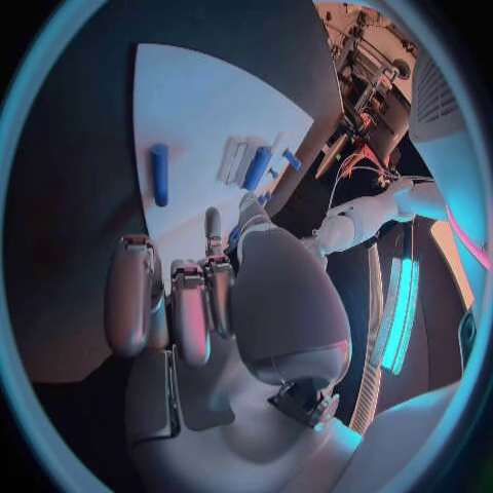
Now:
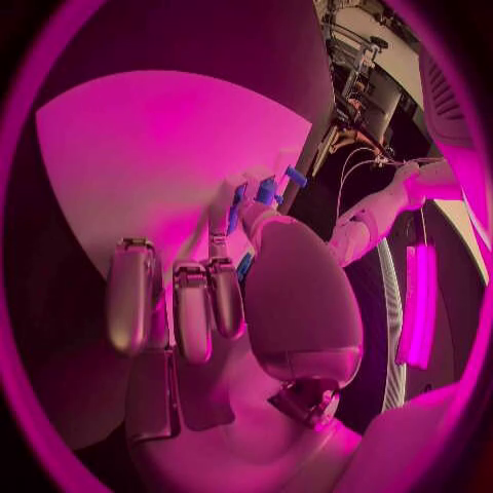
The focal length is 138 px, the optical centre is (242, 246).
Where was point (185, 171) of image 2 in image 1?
[208, 119]
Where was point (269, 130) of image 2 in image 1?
[271, 112]
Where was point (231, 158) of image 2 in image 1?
[239, 123]
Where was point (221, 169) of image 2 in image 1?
[231, 128]
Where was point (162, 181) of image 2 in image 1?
[193, 119]
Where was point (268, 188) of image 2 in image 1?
[264, 154]
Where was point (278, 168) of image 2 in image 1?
[277, 146]
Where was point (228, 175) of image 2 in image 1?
[235, 134]
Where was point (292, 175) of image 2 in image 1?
[290, 159]
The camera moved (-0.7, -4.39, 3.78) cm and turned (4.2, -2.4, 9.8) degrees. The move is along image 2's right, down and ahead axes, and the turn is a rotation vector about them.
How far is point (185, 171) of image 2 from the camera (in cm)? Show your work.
In image 1: (208, 119)
Lens distortion: too large to triangulate
Depth by eye ≈ 7.8 cm
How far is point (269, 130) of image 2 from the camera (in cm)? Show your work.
In image 1: (271, 112)
Lens distortion: too large to triangulate
Depth by eye ≈ 12.8 cm
